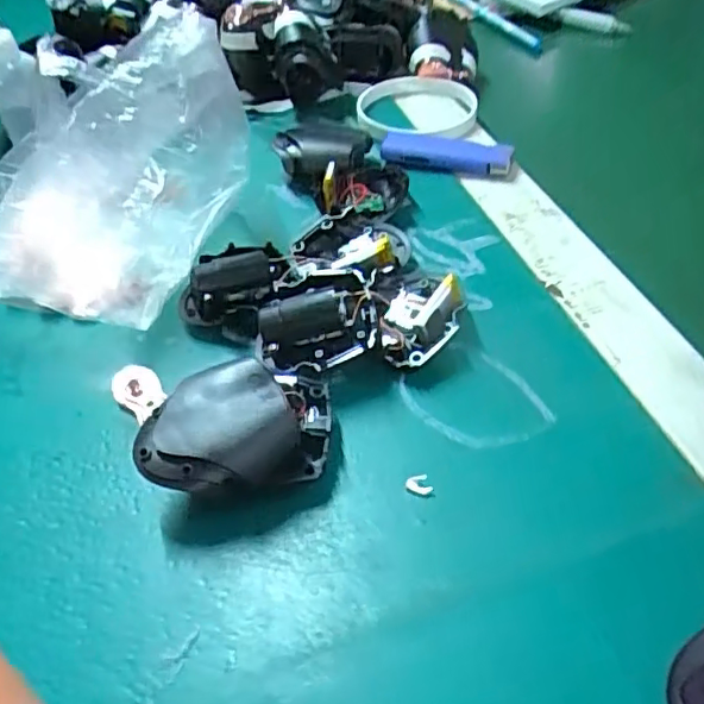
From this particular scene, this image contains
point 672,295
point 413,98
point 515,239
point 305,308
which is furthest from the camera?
point 672,295

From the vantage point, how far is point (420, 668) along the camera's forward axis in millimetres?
228

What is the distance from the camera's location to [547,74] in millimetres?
623

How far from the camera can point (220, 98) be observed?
388 mm

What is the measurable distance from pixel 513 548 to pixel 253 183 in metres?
0.287

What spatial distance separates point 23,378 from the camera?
338 millimetres

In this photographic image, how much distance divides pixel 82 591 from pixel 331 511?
3.80 inches

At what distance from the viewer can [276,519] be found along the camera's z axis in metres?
0.270

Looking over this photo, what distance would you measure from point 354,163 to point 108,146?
0.483 feet

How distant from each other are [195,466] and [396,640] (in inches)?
3.69

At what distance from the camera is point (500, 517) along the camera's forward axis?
0.852 feet

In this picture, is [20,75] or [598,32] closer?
[20,75]

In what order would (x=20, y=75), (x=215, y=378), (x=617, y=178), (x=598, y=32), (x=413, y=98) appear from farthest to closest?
(x=617, y=178)
(x=598, y=32)
(x=413, y=98)
(x=20, y=75)
(x=215, y=378)

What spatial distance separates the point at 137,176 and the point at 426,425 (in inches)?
7.14

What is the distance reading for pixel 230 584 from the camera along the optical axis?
254 mm

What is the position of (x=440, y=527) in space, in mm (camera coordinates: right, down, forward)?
(33, 66, 262)

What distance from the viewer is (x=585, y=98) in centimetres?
65.0

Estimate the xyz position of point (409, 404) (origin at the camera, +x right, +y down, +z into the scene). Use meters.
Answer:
(0.026, 0.023, 0.306)

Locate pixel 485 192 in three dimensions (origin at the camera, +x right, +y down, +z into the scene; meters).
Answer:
(0.082, -0.098, 0.423)

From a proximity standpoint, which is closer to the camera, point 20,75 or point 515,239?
point 515,239

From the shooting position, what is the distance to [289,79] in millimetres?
495

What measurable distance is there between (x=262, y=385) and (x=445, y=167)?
0.229 metres

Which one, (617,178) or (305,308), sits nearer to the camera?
(305,308)
